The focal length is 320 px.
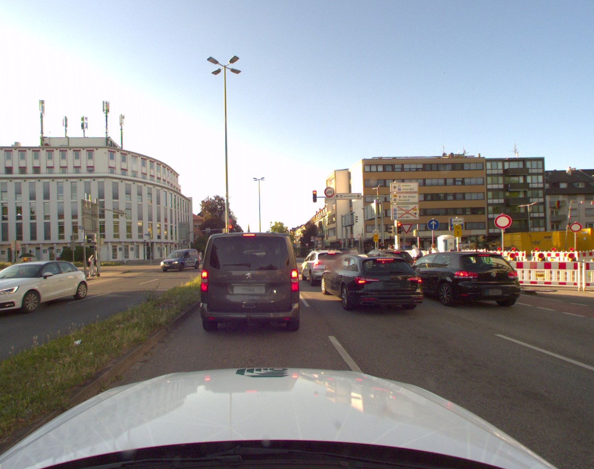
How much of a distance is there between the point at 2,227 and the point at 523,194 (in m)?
96.6

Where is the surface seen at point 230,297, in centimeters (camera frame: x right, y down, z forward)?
(-121, 111, 546)

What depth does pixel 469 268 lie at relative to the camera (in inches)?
342

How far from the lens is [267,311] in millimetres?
5453

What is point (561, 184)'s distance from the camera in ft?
229

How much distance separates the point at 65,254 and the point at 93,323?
55975 millimetres

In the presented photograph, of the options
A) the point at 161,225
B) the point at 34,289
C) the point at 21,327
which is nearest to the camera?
the point at 21,327

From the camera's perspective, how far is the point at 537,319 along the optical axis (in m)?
7.36

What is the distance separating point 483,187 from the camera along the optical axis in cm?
6536

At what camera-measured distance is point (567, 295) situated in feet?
36.8

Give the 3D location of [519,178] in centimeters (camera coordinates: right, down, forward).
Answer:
(4204, -1033, 6724)

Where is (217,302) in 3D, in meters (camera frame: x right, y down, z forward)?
(-1.45, 1.21, 5.47)

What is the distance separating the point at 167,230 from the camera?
216 ft

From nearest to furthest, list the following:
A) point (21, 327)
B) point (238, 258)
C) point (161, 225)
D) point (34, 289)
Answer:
point (238, 258)
point (21, 327)
point (34, 289)
point (161, 225)

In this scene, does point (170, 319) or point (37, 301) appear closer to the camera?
point (170, 319)

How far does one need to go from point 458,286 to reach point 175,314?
23.3 feet

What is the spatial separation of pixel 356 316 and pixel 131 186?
6125 cm

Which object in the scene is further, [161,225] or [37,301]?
[161,225]

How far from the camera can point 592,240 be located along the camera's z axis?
39.5 meters

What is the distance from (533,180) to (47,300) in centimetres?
7936

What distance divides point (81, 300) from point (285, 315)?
8.55 m

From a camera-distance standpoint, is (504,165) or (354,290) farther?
(504,165)

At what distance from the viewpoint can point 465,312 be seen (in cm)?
798
